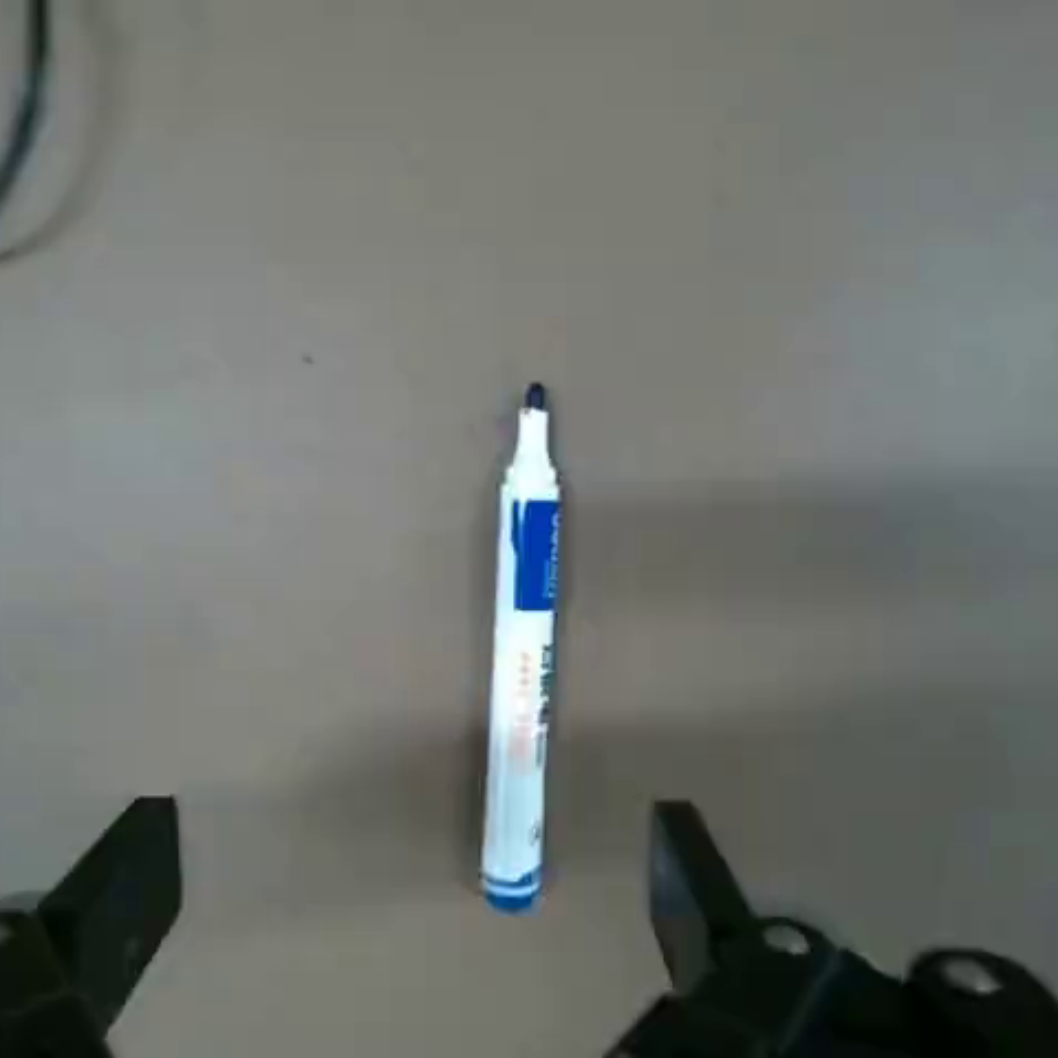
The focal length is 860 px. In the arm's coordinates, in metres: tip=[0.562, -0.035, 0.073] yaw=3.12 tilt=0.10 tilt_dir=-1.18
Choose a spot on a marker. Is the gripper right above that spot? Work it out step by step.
Marker: pixel (519, 664)
Going straight down, the gripper lands at: (449, 719)
Error right in the image ≈ 0.019 m
Error up in the image ≈ 0.016 m
Image right, in the arm's axes = (cos(yaw), sin(yaw)) = (cos(3.12), sin(3.12)) = (-1.000, 0.022)
Image up, in the arm's axes = (-sin(yaw), cos(yaw)) = (-0.022, -1.000)
Move = error right * image right + error up * image up = 0.019 * (-1.000, 0.022) + 0.016 * (-0.022, -1.000) = (-0.019, -0.016) m
New position = tip + move = (0.562, -0.035) + (-0.019, -0.016) = (0.543, -0.051) m
Distance to move = sqrt((-0.019)^2 + (-0.016)^2) = 0.025 m
Lined up (within 0.02 m)? 0.025 >= 0.02, so no
